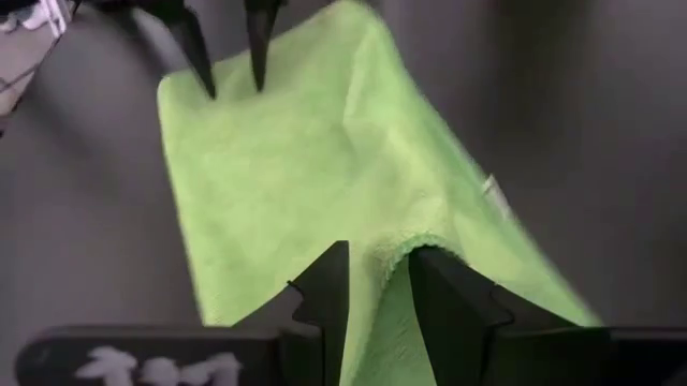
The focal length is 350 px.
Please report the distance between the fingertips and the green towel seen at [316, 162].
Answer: roughly 12.8 cm
